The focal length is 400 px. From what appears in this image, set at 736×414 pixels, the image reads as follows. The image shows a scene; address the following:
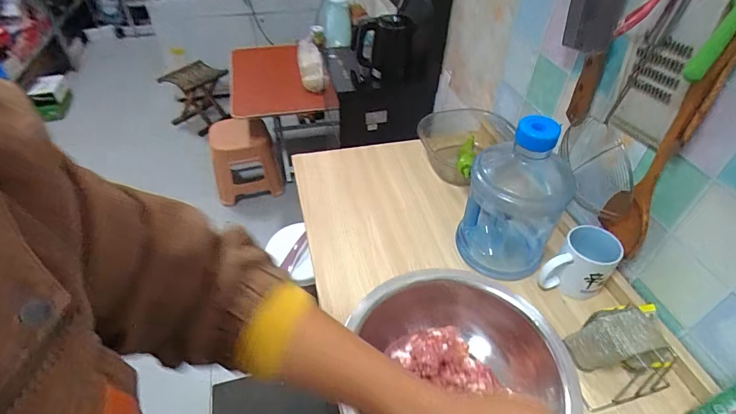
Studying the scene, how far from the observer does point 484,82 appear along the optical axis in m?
1.262

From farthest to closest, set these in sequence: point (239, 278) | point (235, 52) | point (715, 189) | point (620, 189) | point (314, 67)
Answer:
1. point (235, 52)
2. point (314, 67)
3. point (620, 189)
4. point (715, 189)
5. point (239, 278)

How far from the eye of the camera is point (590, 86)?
64.9 centimetres

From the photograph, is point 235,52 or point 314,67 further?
point 235,52

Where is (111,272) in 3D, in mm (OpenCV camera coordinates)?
(-150, 39, 233)

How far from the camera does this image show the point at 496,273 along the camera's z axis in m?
0.688

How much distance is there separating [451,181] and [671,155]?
397 millimetres

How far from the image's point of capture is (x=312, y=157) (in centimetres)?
92.0

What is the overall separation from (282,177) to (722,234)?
1537 mm

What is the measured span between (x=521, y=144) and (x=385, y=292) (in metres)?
0.294

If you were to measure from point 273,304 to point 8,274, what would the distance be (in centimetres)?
16.1

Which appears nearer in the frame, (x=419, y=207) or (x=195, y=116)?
(x=419, y=207)

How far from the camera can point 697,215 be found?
0.528 metres

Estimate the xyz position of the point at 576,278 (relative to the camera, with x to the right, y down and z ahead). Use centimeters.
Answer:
(33.7, 11.6, 64.2)

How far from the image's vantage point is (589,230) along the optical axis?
640 millimetres

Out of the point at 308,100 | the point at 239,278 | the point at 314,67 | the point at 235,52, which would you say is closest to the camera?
the point at 239,278

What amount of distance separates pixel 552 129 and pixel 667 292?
299mm

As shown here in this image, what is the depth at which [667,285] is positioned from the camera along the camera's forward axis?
584 millimetres

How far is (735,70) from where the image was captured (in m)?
0.458

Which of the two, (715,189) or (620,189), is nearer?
(715,189)

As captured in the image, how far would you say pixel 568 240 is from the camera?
0.633 meters

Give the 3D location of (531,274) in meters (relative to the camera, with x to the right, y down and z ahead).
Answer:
(0.279, 0.116, 0.677)

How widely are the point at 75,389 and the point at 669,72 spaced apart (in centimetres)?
68.6
